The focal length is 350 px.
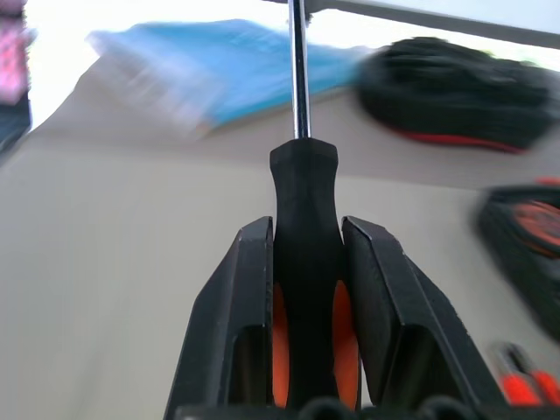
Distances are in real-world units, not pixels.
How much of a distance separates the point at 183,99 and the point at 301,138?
0.27 m

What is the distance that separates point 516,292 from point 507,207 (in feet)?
0.22

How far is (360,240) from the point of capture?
0.08m

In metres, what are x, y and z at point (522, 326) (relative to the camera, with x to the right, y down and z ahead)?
(0.157, 0.074, 0.221)

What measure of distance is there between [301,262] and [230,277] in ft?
0.07

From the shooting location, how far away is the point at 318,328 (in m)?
0.08

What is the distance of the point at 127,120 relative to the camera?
0.33 meters

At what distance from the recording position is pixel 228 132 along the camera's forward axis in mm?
337

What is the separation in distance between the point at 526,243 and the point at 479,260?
32mm

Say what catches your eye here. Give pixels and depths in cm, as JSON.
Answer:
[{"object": "screwdriver", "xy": [304, 263], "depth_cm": 8.2}]

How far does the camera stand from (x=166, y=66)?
0.35m

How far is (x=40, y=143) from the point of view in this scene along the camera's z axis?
0.28 meters

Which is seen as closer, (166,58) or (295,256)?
(295,256)

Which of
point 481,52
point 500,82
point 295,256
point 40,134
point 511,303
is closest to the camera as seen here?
point 295,256

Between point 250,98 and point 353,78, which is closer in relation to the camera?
point 250,98

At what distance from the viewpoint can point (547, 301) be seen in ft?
0.71

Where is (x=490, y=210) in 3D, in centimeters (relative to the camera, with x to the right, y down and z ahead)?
(16.7, -0.1, 27.3)

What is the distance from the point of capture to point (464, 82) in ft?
1.17
